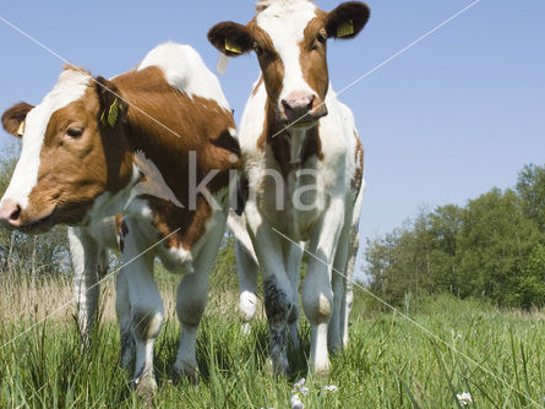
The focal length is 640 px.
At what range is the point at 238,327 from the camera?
633cm

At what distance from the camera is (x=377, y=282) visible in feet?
113

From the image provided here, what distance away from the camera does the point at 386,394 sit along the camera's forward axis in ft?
9.39

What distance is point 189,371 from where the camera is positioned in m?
4.61

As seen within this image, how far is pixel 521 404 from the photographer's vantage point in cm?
252

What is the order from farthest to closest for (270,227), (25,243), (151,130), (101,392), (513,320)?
(25,243) > (513,320) > (270,227) > (151,130) > (101,392)

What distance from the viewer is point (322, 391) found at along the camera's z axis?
118 inches

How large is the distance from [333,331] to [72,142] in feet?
11.3

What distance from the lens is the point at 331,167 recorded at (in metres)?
4.94

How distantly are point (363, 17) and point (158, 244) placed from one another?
7.78 ft

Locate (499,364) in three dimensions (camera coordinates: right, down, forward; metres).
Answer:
(1.20, 0.84, 3.50)

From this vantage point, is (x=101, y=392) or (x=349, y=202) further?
(x=349, y=202)

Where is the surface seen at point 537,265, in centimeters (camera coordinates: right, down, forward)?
(1906, 435, 4766)

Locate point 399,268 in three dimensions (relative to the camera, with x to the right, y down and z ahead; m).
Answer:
(8.14, 4.11, 41.68)

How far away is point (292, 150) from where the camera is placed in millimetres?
4781

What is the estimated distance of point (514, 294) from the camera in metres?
47.5

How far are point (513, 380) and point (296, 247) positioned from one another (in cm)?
333

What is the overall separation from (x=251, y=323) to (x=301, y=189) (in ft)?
7.30

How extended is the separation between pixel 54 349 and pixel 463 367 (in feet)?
8.07

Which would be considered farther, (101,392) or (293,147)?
(293,147)

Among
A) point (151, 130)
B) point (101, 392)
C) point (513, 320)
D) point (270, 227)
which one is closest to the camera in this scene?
point (101, 392)

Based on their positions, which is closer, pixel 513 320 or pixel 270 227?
pixel 270 227

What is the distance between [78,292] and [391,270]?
35732 mm
